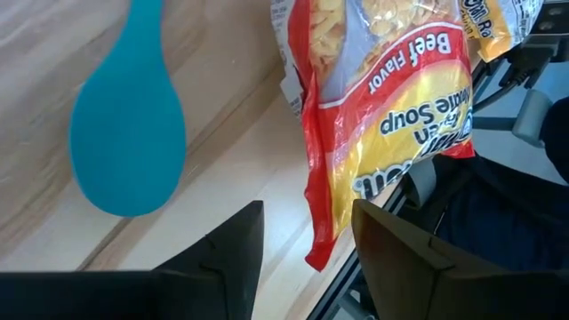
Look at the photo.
The camera sees the teal plastic spoon at 129,133 at a depth of 11cm.
Comparing how far the red-and-yellow beef noodle soup packet at 382,133 and the spot at 491,152 are from the camera, the farther is the spot at 491,152.
Depth-wise, of the spot at 382,14 and the spot at 512,150, the nearer is the spot at 382,14.
Checking the spot at 423,302 against the spot at 305,44, the farther from the camera turns out to be the spot at 305,44.
The range from the camera to the spot at 260,49 is 13cm.
